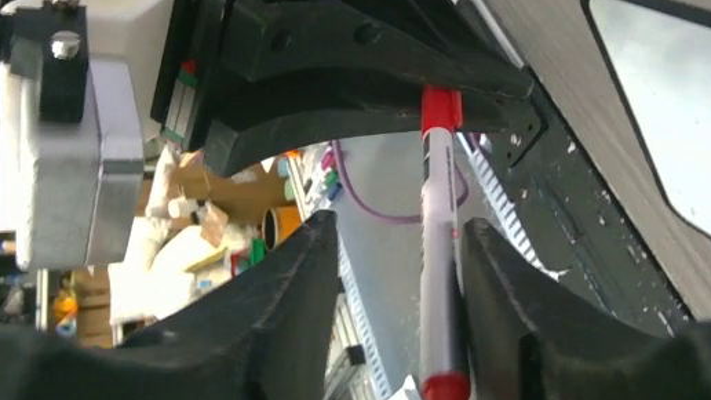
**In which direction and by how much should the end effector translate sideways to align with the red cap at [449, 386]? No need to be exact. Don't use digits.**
Right: one centimetre

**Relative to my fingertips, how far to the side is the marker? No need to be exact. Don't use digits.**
Right: one centimetre

